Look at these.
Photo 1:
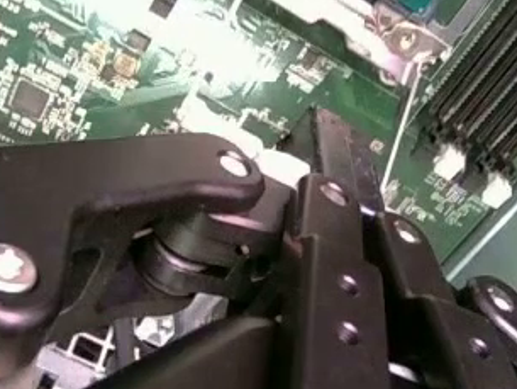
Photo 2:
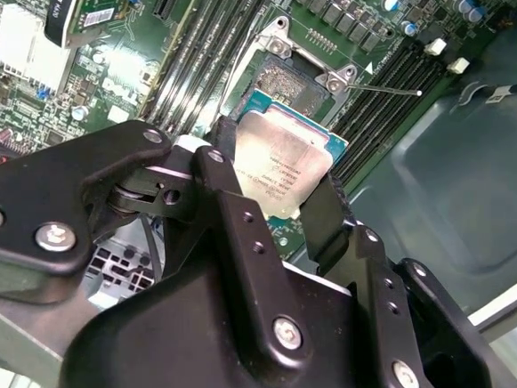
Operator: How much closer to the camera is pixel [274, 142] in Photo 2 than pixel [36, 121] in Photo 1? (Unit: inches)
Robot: 3.7
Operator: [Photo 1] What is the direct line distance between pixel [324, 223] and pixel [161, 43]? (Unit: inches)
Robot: 5.1
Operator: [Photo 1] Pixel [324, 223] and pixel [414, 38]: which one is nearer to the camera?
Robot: pixel [324, 223]
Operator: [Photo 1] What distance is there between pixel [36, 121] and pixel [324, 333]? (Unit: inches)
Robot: 7.2
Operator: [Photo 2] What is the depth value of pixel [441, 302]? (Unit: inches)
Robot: 4.2
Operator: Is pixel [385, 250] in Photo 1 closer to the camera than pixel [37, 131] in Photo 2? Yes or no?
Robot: Yes
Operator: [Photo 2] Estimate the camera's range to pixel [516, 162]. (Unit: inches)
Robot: 6.8
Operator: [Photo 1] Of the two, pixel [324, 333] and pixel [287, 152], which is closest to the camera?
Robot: pixel [324, 333]
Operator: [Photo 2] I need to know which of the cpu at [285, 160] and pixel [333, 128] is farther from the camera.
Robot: pixel [333, 128]
